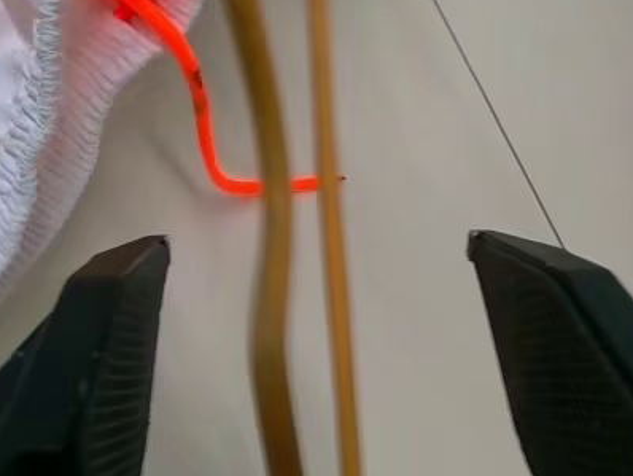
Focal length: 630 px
How distant is the surface at (616, 390) from the surface at (110, 269)? In m, please.
0.059
Give the 3D distance separating the surface at (517, 285) and the surface at (566, 260). In m, please.
0.008
Not the pixel distance, the real one: how far is the surface at (503, 366) from the surface at (113, 366)? In m, please.
0.057
Estimate depth: the surface at (102, 325). In m, please.
0.068
Tell me if the surface at (113, 366) is nearer to the camera than 0.1 metres. (yes/no)
yes
Where along the depth axis is the surface at (517, 285), counting from the camera? In m, please.
0.089
How big is the depth gap between the surface at (503, 366) and the surface at (616, 390)? In m, please.
0.030
